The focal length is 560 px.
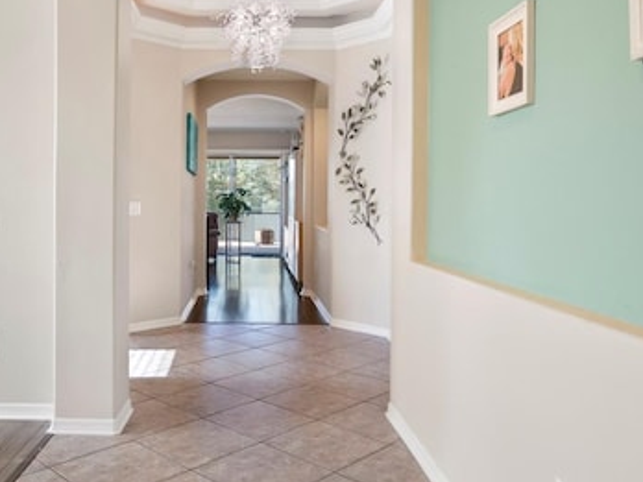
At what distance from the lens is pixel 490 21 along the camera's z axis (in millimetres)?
2115

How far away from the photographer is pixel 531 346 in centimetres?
170

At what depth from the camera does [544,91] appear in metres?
1.76

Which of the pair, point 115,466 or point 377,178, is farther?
point 377,178

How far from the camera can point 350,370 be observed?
407 cm

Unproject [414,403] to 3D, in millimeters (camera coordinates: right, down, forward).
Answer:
(412, 749, 2789)

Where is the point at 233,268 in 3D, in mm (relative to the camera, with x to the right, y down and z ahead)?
(-1649, 496, 10225)

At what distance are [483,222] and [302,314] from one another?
3946 mm

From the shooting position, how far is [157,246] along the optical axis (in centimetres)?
507

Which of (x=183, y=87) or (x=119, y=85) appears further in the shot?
(x=183, y=87)

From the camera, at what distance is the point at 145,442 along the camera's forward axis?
270 centimetres

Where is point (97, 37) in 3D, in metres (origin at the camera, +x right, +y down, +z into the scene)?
(-1.14, -1.03, 2.62)

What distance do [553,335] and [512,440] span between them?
1.40ft

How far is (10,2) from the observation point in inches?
107

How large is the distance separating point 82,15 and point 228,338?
9.77 ft

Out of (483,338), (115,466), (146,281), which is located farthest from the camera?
(146,281)

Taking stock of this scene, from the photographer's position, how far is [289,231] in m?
10.8

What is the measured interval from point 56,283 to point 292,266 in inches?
268

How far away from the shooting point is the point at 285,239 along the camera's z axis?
1161cm

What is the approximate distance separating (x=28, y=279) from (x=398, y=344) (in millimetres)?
2000

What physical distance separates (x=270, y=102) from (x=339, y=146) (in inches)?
128

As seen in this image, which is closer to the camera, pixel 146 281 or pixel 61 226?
pixel 61 226

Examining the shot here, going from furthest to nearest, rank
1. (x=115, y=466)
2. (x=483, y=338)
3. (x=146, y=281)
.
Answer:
(x=146, y=281)
(x=115, y=466)
(x=483, y=338)
